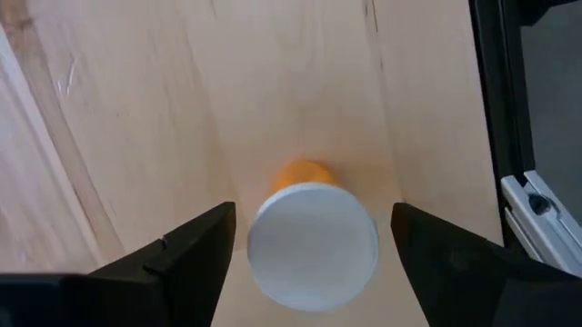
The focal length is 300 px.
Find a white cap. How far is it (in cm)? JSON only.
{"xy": [314, 234], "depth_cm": 10.1}
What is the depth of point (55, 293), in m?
0.034
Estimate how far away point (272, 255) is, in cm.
10.2
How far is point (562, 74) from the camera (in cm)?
16.0
